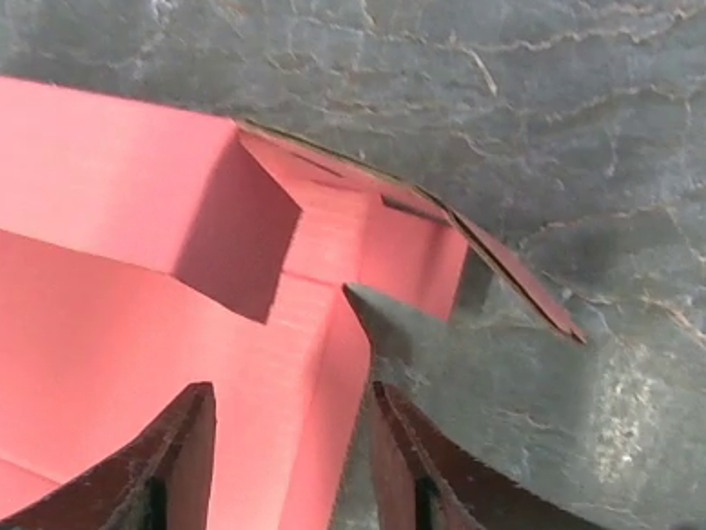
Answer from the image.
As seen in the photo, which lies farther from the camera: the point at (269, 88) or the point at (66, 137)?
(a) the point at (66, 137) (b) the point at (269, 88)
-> b
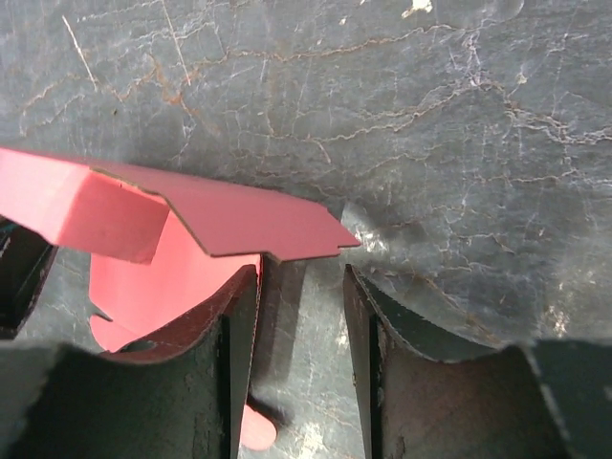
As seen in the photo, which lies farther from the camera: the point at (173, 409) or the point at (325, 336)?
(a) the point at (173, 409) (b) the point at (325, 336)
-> b
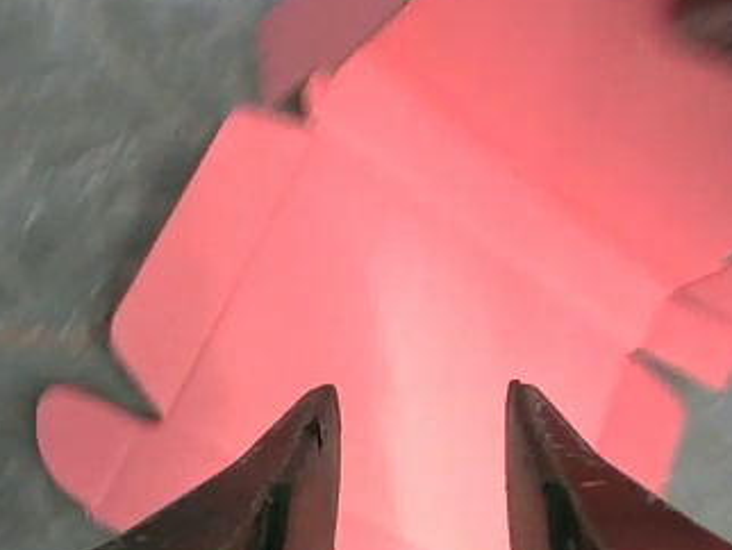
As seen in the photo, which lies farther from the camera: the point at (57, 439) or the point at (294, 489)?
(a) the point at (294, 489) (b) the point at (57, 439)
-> b
